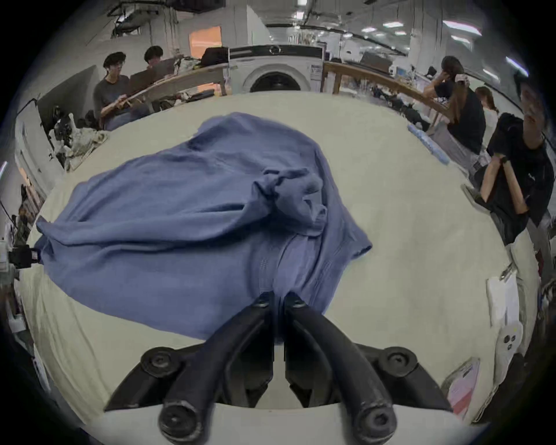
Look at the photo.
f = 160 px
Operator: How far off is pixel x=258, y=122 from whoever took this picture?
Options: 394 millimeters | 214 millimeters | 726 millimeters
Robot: 214 millimeters
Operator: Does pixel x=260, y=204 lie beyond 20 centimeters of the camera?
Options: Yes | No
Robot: No
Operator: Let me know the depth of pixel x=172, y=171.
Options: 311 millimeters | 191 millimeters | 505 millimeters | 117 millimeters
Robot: 191 millimeters
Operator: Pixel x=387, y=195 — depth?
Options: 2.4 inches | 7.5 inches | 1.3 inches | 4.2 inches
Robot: 7.5 inches
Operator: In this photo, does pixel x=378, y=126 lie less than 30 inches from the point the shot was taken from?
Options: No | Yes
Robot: Yes
